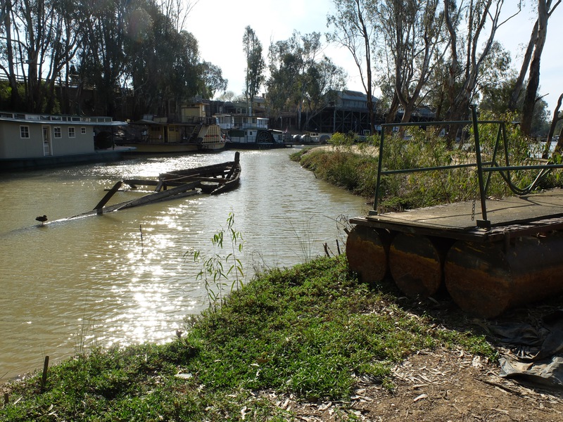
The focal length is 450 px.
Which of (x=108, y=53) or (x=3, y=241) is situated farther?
(x=108, y=53)

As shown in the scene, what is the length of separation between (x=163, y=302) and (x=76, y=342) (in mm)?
1589

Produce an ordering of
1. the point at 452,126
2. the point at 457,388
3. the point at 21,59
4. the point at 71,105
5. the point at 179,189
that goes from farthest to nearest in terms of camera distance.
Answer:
the point at 71,105, the point at 21,59, the point at 452,126, the point at 179,189, the point at 457,388

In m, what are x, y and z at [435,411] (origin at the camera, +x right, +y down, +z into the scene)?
(1.18, 1.53, 3.40)

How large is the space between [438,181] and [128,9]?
46822mm

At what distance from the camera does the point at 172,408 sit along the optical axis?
3.50m

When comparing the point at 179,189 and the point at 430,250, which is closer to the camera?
the point at 430,250

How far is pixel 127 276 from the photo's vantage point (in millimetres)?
8531

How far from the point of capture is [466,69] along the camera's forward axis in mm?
28375

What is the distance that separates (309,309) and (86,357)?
2.56 m

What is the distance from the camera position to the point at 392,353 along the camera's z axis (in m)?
4.23

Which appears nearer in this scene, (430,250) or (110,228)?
(430,250)

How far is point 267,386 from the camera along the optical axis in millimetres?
3898

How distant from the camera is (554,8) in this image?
56.6 ft

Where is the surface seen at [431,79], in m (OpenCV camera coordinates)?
(13.36, -11.73, 39.69)

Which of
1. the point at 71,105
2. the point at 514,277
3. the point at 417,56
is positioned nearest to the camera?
the point at 514,277

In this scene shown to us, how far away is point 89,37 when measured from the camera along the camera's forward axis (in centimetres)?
4456

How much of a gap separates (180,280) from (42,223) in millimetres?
7495

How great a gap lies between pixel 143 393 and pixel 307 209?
12.9 m

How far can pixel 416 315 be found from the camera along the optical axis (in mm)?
5113

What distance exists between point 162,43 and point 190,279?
160ft

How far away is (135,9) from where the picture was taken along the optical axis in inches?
1882

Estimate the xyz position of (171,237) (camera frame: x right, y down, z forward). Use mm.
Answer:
(-2966, 711, 12023)
